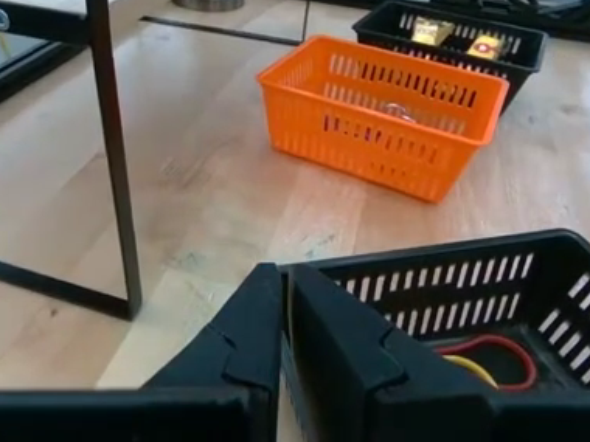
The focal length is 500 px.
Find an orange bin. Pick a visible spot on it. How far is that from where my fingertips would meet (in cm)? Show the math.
Where the fingertips would meet: at (282, 281), depth: about 11.0 cm
Orange bin: at (419, 104), depth: about 40.4 cm
Ahead = object depth - fingertip depth = 40.4 - 11.0 = 29.4 cm
Right of the fingertips: about 13.9 cm
Down from the fingertips: about -9.1 cm
Distance = sqrt(ahead^2 + right^2 + down^2) = sqrt(29.4^2 + 13.9^2 + (-9.1)^2) = 33.8 cm
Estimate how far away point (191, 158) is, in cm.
37.1
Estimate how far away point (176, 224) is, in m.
0.313
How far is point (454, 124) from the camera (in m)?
0.395
